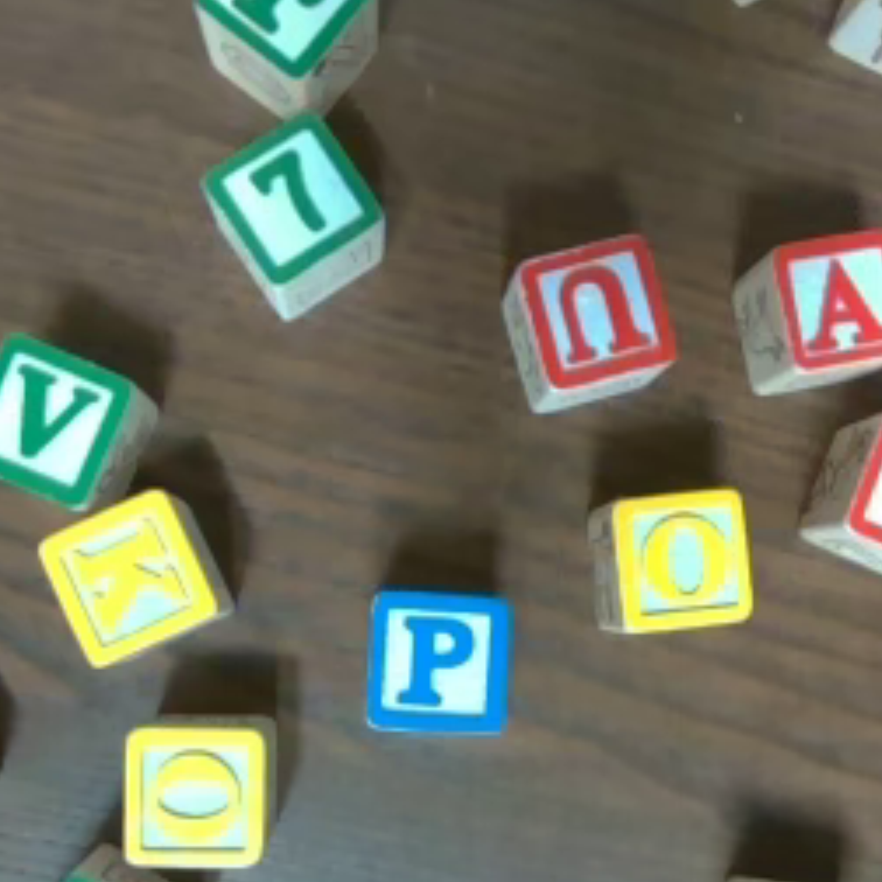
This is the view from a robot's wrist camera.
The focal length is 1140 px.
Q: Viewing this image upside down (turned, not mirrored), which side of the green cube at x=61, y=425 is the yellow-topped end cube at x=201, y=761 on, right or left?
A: Left
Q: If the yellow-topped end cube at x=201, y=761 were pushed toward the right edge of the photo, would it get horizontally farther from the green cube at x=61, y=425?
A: Yes
